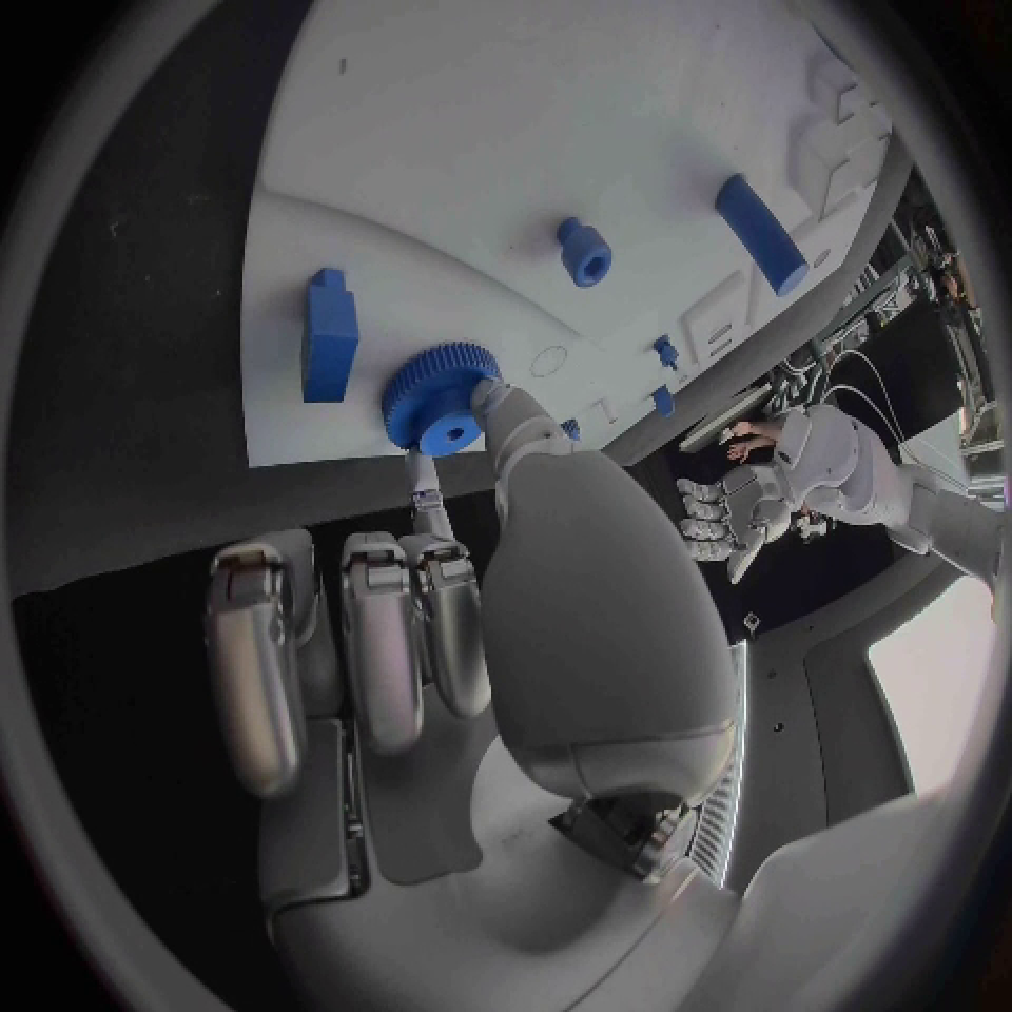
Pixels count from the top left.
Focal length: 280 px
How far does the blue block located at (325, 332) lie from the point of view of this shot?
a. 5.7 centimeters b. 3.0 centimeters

a. 5.7 centimeters

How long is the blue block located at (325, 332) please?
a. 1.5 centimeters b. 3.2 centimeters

b. 3.2 centimeters

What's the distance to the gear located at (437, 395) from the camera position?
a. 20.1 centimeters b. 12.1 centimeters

b. 12.1 centimeters

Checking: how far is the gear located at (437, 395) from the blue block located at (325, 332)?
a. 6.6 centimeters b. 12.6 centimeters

a. 6.6 centimeters

